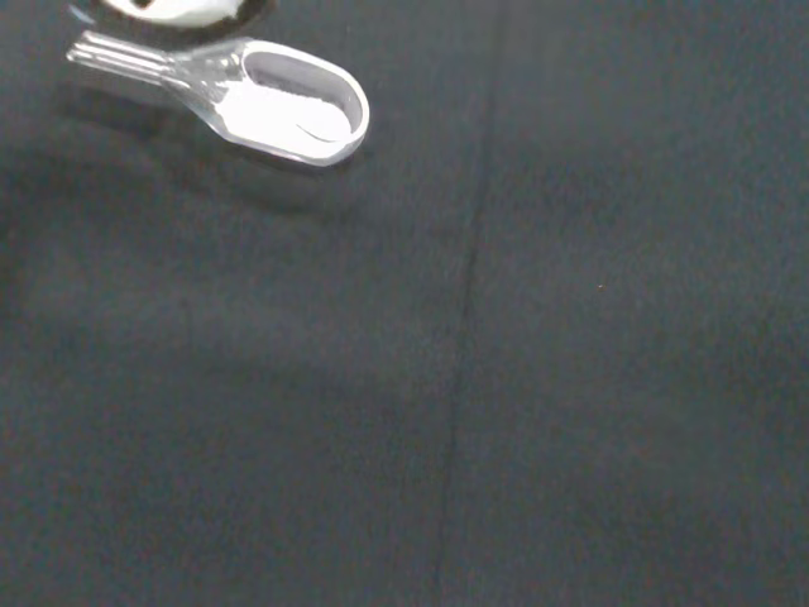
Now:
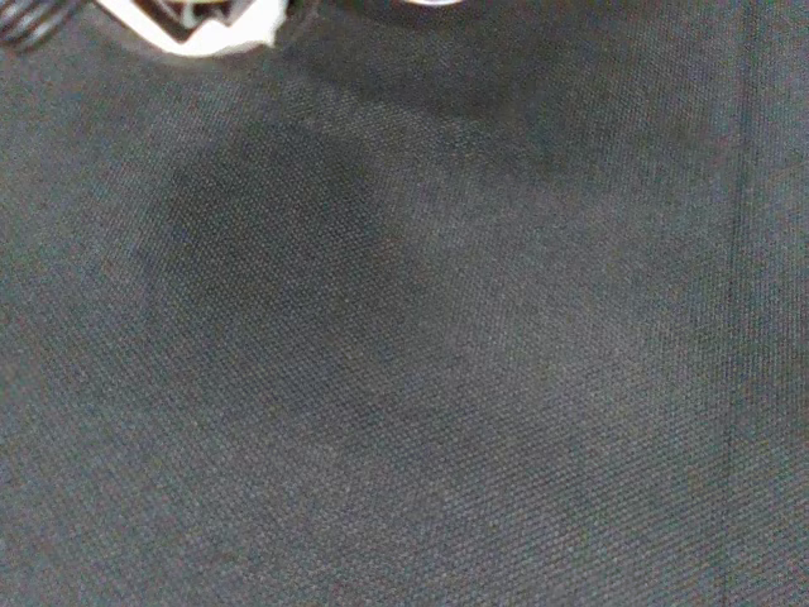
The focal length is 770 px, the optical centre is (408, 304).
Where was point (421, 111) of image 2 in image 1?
[314, 217]
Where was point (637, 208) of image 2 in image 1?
[423, 263]
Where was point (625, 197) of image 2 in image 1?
[417, 258]
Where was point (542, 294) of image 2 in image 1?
[376, 308]
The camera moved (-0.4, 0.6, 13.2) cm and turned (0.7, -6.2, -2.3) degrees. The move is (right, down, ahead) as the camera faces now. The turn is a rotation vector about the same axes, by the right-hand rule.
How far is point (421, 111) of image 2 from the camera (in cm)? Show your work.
In image 1: (314, 217)
Lens distortion: small
Corrected for the turn = (314, 217) rotated by (-0.7, 6.2, 2.3) degrees = (401, 225)
Parallax in y = 225 - 111 = 114 px
Pixels from centre = 225 - 304 = -79 px
Depth = (focal length * move down - pixels from centre * move ahead) / parallax = (770 * 0.6 - (-79) * 13.2) / 114 = (462 - (-1042.8)) / 114 = 1504.8 / 114 = 13.2 cm
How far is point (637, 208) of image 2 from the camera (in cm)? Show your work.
In image 1: (423, 263)
Lens distortion: small
Corrected for the turn = (423, 263) rotated by (-0.7, 6.2, 2.3) degrees = (508, 274)
Parallax in x = 508 - 637 = -129 px
Pixels from centre = 508 - 408 = 100 px
Depth = (focal length * move right - pixels from centre * move ahead) / parallax = (770 * (-0.4) - 100 * 13.2) / (-129) = (-308 - 1320) / (-129) = -1628 / (-129) = 12.6 cm
